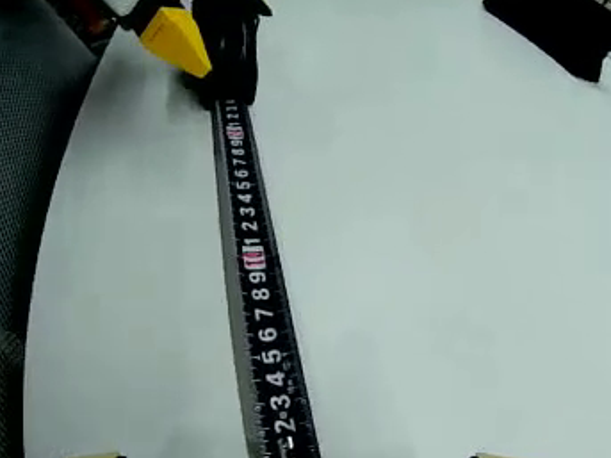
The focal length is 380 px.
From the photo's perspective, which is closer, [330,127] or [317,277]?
[317,277]

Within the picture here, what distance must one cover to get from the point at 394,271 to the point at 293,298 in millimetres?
55

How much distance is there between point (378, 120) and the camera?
0.270 metres

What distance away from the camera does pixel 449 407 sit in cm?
15.0

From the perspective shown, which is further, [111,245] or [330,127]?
[330,127]

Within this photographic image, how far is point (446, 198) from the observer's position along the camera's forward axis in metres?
0.226

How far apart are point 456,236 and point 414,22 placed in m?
0.342

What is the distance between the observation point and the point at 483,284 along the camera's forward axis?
19.1cm

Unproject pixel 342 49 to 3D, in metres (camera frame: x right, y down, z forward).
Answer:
(0.038, -0.178, 0.341)

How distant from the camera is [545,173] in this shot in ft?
0.845

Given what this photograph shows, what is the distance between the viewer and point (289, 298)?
7.01 inches

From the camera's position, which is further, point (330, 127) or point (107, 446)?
point (330, 127)

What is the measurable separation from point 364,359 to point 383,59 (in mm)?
285

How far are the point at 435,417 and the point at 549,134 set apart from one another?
0.940 feet

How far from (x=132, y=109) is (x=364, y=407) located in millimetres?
267

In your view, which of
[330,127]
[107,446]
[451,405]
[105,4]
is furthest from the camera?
[330,127]

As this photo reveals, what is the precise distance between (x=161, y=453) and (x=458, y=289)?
0.542ft

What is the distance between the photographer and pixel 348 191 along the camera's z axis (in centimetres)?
22.3

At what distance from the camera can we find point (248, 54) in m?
0.245

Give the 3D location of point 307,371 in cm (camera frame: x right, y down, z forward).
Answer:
(0.1, 6.2, 15.7)

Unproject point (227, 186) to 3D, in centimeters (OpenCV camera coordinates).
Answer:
(-4.3, -2.4, 20.7)

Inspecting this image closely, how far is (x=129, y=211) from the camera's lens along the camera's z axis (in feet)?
0.675

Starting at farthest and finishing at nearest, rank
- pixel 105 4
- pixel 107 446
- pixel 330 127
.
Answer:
1. pixel 330 127
2. pixel 105 4
3. pixel 107 446
